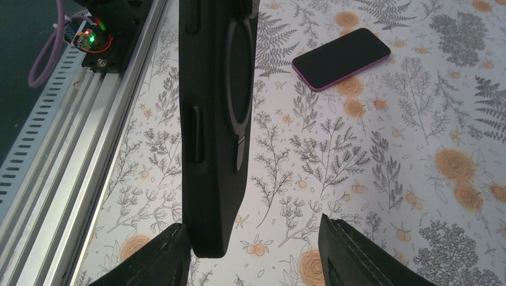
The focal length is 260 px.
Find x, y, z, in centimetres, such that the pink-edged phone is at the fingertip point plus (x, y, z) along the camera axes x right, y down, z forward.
11.4, -15.9, 29.8
